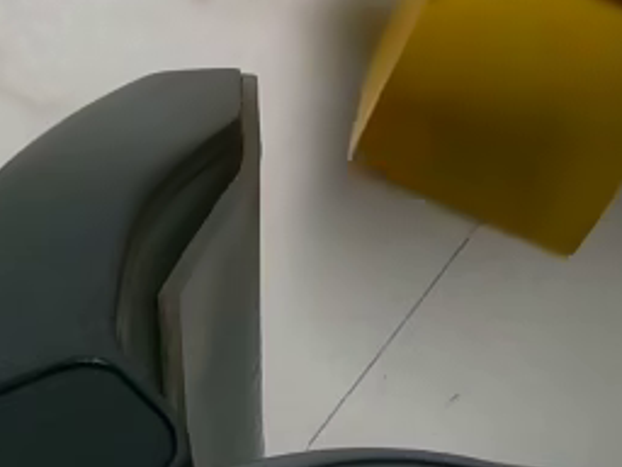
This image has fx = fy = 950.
If you measured straight from the surface at (586,402) to the surface at (557,344) with a ruler, what would you get? A rough figure will do.
Answer: Somewhere around 18 mm.
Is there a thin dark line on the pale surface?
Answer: Yes, there is.
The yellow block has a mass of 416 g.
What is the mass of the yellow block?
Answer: 416 g
How far is the yellow cube at (523,91) from where the picture was taken? A rough figure will do.
Answer: It's roughly 144 mm from the lens.
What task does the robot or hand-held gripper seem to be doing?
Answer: It seems to be approaching a yellow block to pick it up, or has just released it.
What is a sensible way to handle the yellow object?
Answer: Line up with two opposite flat faces and squeeze gently and evenly.
Kindly provide the distance between the yellow cube at (523,91) and the surface at (489,426). A rough figure will do.
Answer: ~112 mm
